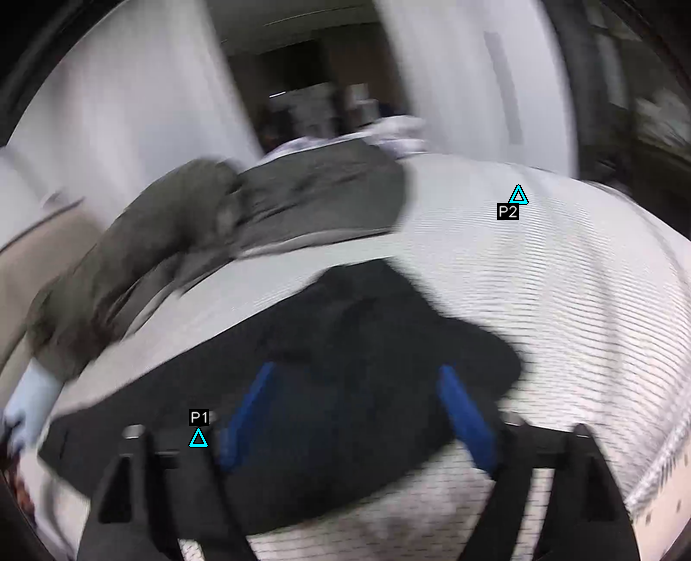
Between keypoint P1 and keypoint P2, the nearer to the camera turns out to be keypoint P1.
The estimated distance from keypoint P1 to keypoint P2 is 55.2 cm.
